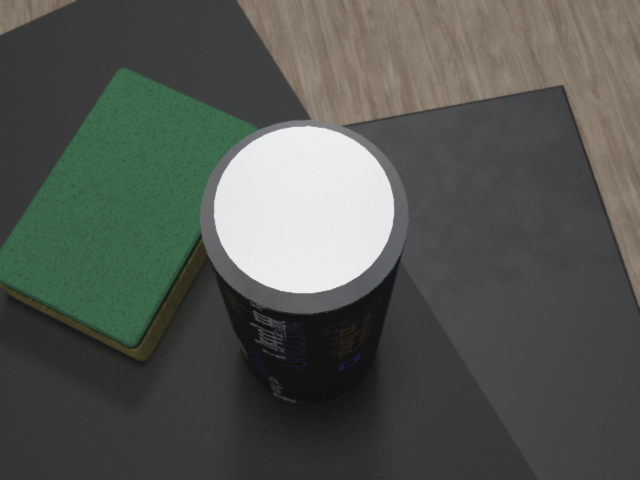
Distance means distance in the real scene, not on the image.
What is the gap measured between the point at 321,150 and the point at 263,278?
0.04m

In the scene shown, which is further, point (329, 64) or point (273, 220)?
point (329, 64)

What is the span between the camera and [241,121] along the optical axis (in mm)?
354

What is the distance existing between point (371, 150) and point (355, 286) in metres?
0.04

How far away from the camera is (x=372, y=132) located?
0.38 meters

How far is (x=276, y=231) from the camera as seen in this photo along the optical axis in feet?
0.73

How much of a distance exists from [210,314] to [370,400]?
2.79 inches

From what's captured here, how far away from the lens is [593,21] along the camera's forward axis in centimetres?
128.9

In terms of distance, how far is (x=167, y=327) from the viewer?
352mm

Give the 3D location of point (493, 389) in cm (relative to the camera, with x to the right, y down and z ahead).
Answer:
(6.6, 5.7, 34.4)

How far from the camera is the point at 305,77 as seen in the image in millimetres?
1256

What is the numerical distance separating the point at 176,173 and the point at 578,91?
39.76 inches

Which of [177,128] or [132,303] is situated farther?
[177,128]

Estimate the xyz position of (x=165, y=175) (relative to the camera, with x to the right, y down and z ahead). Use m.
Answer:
(-0.059, -0.025, 0.346)

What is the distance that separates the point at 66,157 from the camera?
348mm

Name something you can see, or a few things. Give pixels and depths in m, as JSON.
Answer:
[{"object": "can", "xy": [305, 253], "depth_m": 0.221}]

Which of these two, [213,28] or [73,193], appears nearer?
[73,193]

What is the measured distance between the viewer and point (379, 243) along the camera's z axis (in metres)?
0.22
